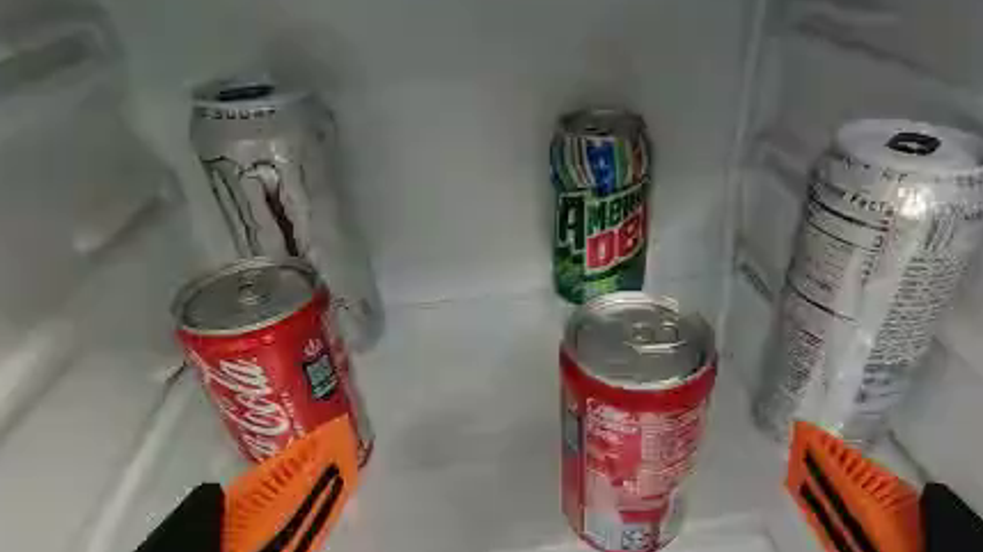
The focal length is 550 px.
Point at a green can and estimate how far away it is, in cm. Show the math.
Pixel: (601, 207)
Endpoints: (553, 204), (649, 204)
Size in pixels = 649 - 553 = 96 px
True size: about 6.0 cm
Distance = focal length * true size / size in pixels = 550 * 6.0 / 96 = 34.4 cm
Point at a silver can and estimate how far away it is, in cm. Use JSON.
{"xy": [276, 179], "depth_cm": 26.3}
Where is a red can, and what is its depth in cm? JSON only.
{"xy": [635, 427], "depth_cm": 18.9}
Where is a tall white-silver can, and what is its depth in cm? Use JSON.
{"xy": [878, 276], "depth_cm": 20.4}
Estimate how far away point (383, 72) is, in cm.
32.4
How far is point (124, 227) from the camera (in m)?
0.29
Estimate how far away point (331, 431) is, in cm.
16.5
